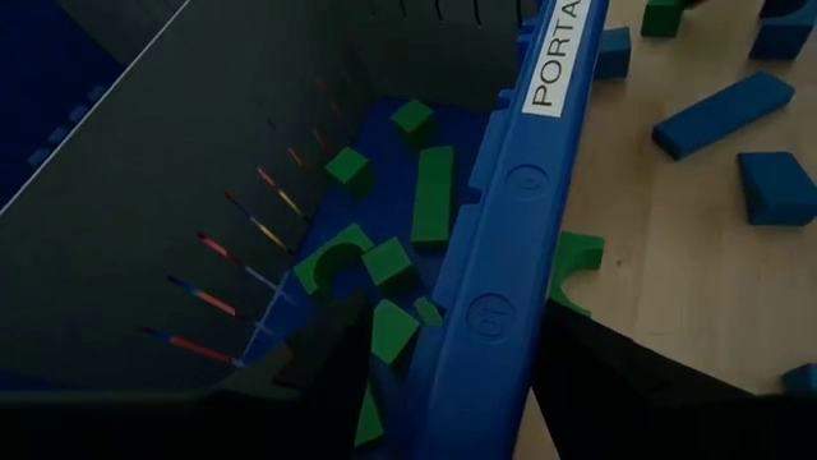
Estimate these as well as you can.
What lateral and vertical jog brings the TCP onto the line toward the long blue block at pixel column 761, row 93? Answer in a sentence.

It needs 0.251m right and 0.049m up.

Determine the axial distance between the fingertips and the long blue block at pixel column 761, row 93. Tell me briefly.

0.228m or so.

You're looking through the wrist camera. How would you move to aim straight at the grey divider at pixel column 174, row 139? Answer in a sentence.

0.140m left and 0.027m up should do it.

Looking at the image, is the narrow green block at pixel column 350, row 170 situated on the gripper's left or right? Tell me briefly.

Looks like left.

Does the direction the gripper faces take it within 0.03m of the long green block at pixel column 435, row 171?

Yes

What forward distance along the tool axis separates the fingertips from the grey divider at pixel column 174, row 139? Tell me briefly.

Approx. 0.130m.

